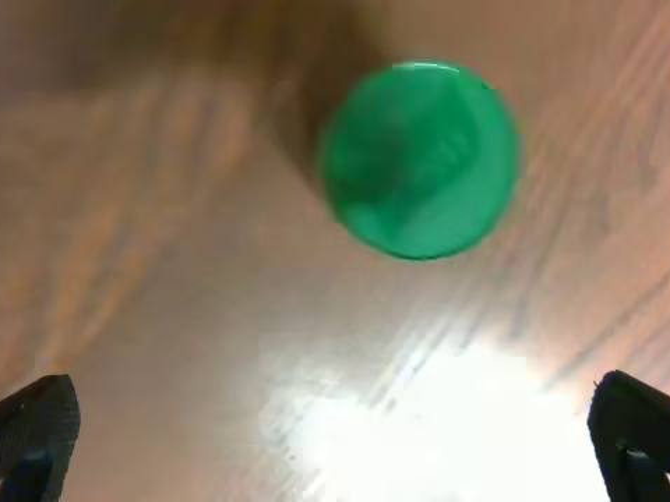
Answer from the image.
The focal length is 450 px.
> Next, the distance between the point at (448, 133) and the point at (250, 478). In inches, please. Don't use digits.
eight inches
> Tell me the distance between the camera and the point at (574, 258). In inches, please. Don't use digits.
ten inches
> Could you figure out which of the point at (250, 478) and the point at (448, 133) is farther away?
the point at (250, 478)
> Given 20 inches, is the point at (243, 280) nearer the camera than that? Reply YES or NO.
YES
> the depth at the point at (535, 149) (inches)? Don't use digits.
nine inches
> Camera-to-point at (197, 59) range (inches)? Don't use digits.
eight inches
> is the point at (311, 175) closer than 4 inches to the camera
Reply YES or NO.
NO
